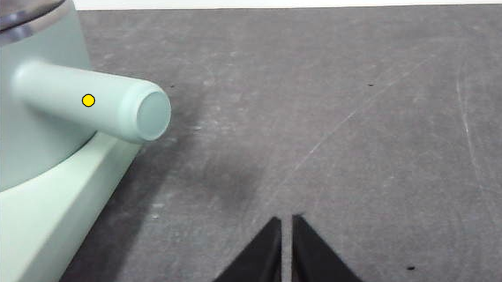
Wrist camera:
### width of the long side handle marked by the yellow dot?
2.8 cm

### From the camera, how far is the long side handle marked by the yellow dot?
19.3 cm

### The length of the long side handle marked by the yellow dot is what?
8.7 cm

